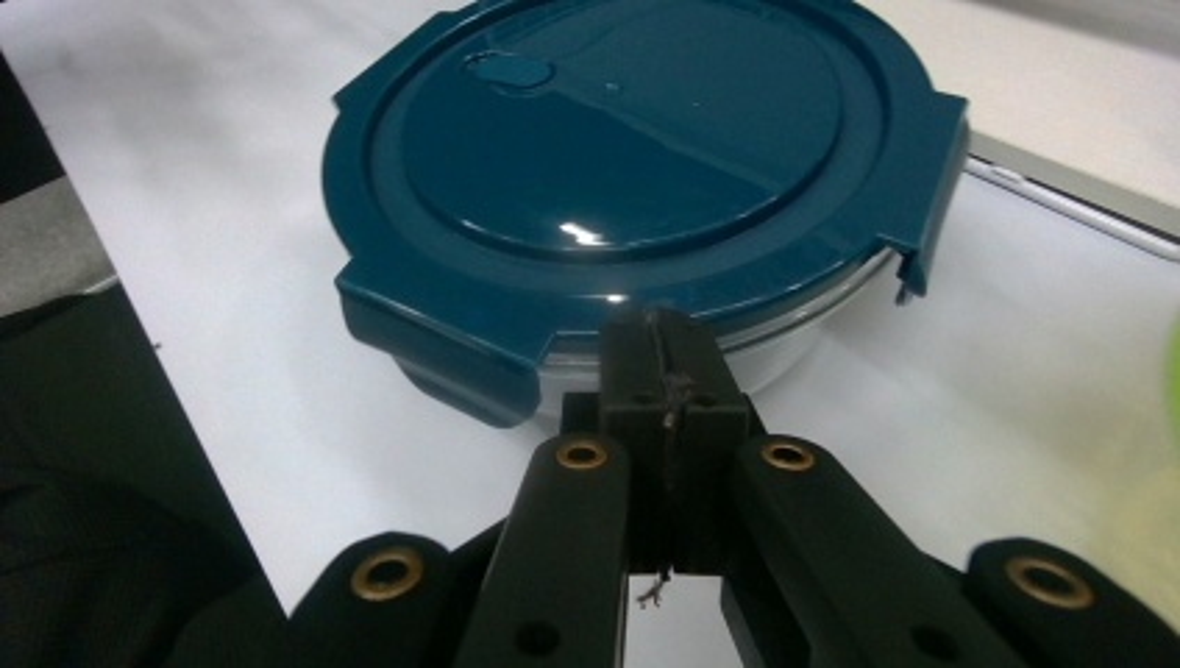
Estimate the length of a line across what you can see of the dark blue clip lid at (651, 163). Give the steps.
Physical size ≈ 12.9 cm
Endpoints: (353, 257), (924, 77)
Size in the image = √((924 − 353)² + (257 − 77)²) = 599 px
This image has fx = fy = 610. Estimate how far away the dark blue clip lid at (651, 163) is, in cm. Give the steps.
Distance from the camera = focal length × physical size / size in the image = 610 × 12.9 / 599 = 13.1 cm
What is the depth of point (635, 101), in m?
0.145
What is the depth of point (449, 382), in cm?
11.0
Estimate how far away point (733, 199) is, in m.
0.113
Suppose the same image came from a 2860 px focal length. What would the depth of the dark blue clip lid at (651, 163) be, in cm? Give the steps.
Distance from the camera = focal length × physical size / size in the image = 2860 × 12.9 / 599 = 61.6 cm
